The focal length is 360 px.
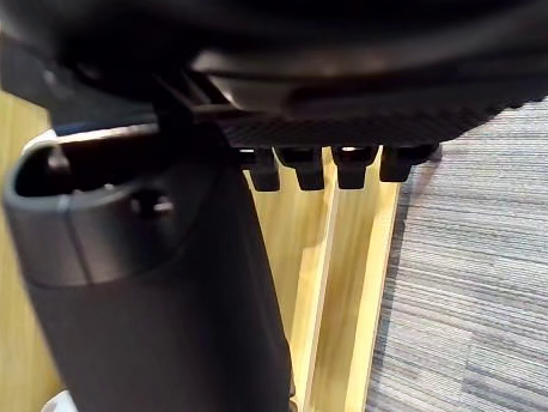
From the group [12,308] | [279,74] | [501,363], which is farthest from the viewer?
[501,363]

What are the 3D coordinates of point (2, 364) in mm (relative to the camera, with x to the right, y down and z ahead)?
(-254, 150, 353)

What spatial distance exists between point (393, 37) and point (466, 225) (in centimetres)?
57.4

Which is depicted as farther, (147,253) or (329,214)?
(329,214)

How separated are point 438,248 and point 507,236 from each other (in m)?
0.103

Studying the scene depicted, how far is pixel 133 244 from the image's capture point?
0.164ft

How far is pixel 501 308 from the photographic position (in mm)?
491

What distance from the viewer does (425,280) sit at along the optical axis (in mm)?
567

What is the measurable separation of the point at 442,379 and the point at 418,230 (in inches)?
9.70

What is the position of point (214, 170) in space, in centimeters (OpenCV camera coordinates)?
(-0.9, -0.5, 5.7)

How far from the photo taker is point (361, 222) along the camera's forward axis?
533 millimetres

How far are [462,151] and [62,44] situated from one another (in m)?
0.603

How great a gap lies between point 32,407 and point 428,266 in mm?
550

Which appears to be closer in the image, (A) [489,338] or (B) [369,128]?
(B) [369,128]

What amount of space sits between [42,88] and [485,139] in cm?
60.2

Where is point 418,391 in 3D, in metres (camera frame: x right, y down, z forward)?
(0.243, 0.311, 0.557)

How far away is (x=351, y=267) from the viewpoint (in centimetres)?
53.8

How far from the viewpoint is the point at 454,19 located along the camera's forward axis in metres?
0.040

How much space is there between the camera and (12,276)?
354 mm

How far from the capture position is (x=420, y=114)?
0.178 feet

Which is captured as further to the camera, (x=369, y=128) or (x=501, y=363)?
(x=501, y=363)

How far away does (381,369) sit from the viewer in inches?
23.75

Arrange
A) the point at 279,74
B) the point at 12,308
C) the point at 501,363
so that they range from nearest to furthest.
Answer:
1. the point at 279,74
2. the point at 12,308
3. the point at 501,363
